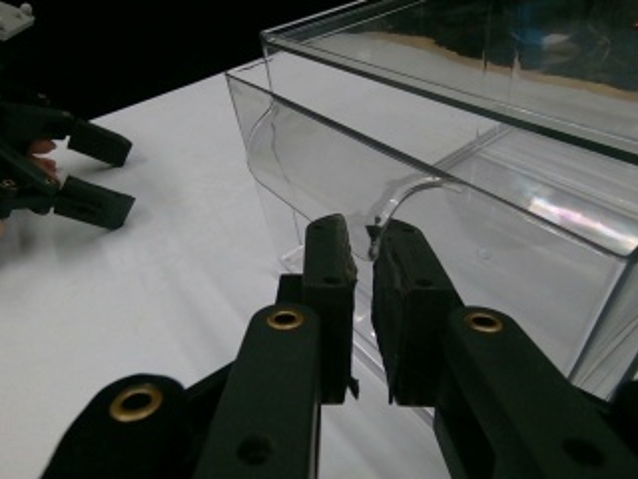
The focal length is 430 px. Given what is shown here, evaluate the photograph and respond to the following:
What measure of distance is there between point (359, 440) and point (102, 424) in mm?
123

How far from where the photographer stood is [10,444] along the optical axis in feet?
0.575

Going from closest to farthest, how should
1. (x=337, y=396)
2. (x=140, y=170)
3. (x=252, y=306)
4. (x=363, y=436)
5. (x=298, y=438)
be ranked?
(x=298, y=438)
(x=337, y=396)
(x=363, y=436)
(x=252, y=306)
(x=140, y=170)

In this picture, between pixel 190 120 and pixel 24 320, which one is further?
pixel 190 120

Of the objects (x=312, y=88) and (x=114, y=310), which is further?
(x=114, y=310)

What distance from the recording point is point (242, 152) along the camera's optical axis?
335mm

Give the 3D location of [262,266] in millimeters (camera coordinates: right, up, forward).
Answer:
(-31, -15, 235)

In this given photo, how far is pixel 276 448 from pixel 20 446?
18.0 cm

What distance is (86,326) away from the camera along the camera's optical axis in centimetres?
21.9

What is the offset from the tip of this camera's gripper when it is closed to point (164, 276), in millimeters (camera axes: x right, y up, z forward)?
(-95, -14, 127)

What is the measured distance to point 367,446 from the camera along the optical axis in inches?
6.17

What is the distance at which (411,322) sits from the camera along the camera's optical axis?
0.078m

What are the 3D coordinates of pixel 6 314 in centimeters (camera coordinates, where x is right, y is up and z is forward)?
(-16.7, -4.0, 23.2)

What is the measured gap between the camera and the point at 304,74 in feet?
0.545

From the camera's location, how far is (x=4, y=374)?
20.3cm

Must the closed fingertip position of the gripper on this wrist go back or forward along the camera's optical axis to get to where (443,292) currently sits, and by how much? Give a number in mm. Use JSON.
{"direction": "back", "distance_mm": 35}

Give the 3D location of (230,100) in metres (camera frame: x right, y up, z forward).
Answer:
(-0.085, 0.133, 0.417)

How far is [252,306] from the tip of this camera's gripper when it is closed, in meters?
0.114

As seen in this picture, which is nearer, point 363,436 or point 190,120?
point 363,436

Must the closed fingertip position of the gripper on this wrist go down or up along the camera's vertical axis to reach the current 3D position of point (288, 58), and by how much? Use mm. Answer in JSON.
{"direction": "up", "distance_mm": 76}

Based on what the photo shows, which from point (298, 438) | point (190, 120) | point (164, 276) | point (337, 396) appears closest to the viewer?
point (298, 438)

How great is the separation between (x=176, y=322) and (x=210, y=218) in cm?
8.2

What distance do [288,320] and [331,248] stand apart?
2.4 cm

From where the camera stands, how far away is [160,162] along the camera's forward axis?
0.340 metres

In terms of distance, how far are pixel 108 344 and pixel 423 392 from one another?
175 mm

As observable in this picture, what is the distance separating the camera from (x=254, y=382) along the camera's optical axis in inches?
2.32

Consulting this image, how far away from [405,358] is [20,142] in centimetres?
30.6
